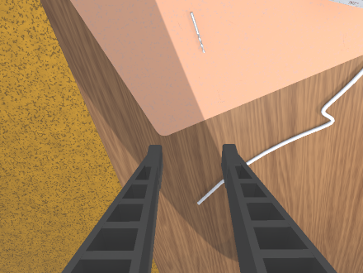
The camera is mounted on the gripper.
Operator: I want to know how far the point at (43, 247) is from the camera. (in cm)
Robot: Roughly 208.8 centimetres.
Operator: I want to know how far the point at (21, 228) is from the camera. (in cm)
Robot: Roughly 196.2 centimetres.
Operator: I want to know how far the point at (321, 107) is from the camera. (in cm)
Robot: Roughly 42.4 centimetres.
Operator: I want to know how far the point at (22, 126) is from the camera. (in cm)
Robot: Roughly 144.5 centimetres.
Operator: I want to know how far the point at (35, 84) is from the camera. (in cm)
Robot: Roughly 129.4 centimetres.
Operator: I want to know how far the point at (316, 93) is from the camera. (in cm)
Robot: Roughly 41.0 centimetres.
